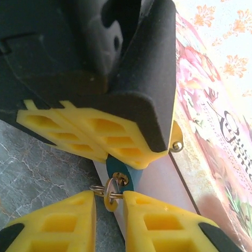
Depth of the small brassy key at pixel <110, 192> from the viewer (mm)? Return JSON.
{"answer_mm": 94}
